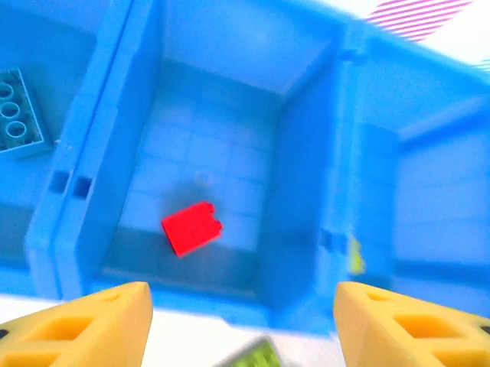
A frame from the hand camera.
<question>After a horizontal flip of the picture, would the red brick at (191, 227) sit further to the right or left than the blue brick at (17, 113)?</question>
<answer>Left.</answer>
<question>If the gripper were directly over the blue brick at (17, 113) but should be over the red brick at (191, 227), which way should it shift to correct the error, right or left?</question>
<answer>Right.</answer>
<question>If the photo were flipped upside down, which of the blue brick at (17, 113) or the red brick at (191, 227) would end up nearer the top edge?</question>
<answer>The red brick.</answer>
